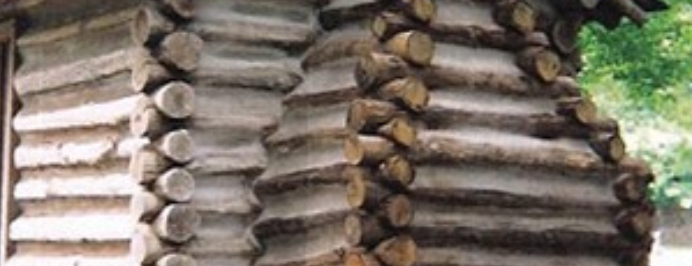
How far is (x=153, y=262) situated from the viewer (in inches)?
288

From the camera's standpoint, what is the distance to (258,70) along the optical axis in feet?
25.1

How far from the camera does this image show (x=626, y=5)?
6636 mm

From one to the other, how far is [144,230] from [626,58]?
6.37 feet

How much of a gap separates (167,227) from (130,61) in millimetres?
706

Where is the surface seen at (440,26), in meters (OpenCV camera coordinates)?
(0.38, -0.42, 7.58)

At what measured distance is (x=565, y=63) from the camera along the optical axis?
7.83m

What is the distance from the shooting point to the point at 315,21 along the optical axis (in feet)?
25.8

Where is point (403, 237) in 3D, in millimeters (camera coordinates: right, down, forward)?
(216, 389, 7172)

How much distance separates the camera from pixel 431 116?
7.46 metres

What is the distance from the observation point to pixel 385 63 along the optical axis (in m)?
7.35

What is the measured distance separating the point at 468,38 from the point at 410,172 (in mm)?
740

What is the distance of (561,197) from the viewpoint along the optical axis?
7.60 metres

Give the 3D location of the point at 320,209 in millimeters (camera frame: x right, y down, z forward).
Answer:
(-98, 295, 7392)

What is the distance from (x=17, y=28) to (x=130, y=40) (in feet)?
3.19

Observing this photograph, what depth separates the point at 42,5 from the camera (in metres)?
8.22

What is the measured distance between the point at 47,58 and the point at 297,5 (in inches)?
46.2

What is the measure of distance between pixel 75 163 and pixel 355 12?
52.3 inches
